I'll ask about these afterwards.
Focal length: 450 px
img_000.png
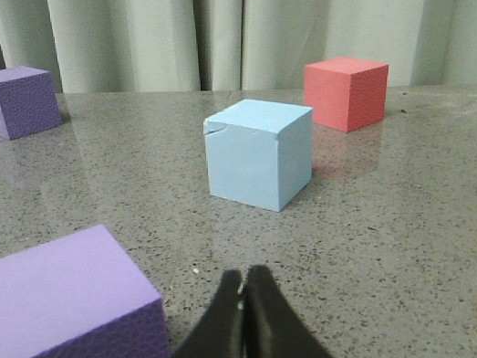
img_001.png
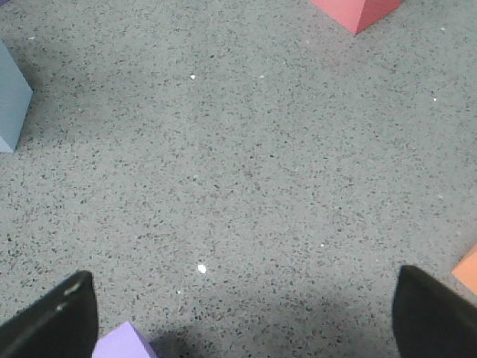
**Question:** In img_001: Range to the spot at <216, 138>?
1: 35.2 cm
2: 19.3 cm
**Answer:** 1

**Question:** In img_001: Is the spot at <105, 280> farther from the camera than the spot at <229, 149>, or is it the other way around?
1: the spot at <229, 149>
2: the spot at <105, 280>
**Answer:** 1

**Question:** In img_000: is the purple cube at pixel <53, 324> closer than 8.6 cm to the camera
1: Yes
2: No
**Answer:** 2

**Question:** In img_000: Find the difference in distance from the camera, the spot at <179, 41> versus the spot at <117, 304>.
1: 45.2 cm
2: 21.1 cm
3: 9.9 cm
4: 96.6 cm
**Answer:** 1

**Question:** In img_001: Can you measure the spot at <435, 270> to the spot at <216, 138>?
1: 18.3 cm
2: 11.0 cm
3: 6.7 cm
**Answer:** 1

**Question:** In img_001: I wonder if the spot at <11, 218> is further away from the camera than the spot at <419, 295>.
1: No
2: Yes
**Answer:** 2

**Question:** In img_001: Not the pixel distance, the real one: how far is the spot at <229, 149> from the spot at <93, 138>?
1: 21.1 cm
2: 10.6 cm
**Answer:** 2

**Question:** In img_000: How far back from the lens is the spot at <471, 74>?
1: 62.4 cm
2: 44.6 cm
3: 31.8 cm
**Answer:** 1

